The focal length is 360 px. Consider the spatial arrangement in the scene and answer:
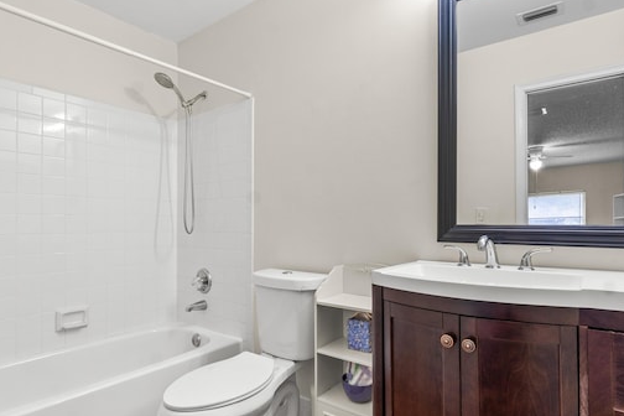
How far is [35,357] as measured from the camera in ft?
6.46

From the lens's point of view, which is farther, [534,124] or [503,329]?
[534,124]

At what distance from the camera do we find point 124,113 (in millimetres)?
2445

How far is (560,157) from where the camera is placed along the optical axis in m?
1.23

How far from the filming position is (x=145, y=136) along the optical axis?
2542 millimetres

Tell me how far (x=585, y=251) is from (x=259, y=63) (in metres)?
1.89

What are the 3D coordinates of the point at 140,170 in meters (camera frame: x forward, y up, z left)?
(2.50, 0.24, 1.13)

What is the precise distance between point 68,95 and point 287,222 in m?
1.46

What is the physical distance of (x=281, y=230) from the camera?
6.67ft

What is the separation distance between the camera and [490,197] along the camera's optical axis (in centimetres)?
136

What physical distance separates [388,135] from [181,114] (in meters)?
1.70

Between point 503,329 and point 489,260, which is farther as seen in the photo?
point 489,260

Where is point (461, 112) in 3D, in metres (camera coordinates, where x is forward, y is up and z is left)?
(1.43, 0.38, -0.59)

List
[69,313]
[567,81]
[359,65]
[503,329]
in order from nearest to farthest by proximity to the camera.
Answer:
[503,329]
[567,81]
[359,65]
[69,313]

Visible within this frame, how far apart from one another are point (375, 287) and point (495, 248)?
53 centimetres

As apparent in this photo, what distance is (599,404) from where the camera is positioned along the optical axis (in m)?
0.76

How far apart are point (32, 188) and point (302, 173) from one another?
144cm

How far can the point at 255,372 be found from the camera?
1.53 m

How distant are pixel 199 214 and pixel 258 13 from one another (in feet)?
4.26

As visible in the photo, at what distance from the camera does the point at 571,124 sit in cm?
121

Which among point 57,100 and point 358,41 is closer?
point 358,41

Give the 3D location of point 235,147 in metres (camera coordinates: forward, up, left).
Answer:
(2.30, 0.36, 0.46)

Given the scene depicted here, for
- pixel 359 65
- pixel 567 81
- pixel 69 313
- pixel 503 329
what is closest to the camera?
pixel 503 329
